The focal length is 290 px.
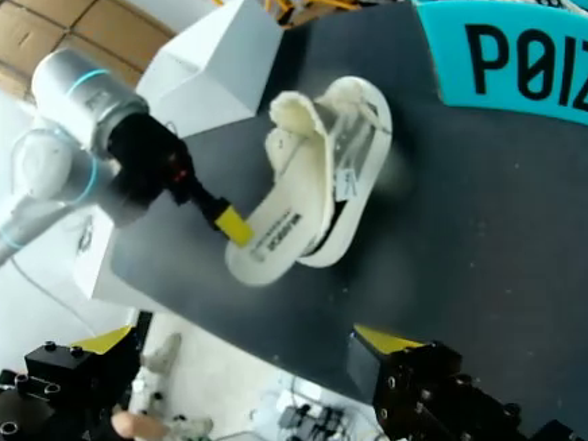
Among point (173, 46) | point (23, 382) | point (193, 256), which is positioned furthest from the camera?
point (173, 46)

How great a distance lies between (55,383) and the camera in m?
0.050

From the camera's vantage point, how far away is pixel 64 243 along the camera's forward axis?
3.713ft

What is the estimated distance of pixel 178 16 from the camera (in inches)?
55.48

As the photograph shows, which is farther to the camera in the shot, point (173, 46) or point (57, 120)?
point (173, 46)

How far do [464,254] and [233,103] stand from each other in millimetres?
446

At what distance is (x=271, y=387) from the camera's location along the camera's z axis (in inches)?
37.79

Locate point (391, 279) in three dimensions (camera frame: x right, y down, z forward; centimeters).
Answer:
(10.5, 6.1, 28.8)

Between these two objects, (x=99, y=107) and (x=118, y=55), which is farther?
(x=118, y=55)

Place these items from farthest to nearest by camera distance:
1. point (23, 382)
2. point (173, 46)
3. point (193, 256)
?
point (173, 46), point (193, 256), point (23, 382)

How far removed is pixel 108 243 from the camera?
40.64 inches

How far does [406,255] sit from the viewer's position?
0.288 m

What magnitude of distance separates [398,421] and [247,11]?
67.3 centimetres

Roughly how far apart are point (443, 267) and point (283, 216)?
175 millimetres

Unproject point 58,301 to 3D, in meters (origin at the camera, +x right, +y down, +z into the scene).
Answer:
(-1.226, 0.428, 1.087)

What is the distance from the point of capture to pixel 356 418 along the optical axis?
75.1cm

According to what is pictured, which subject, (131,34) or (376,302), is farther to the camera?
(131,34)

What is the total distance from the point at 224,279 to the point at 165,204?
281 mm

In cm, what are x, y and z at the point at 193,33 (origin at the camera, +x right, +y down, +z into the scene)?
(-24.2, -50.5, 60.8)

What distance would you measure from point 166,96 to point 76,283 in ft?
4.264

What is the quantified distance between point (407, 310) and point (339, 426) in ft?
2.432

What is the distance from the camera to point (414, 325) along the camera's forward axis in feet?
0.837

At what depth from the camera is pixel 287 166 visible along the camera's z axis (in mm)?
306
